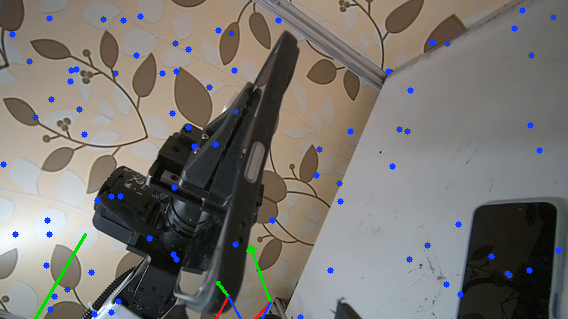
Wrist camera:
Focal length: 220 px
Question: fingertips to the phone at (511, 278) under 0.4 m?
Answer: yes

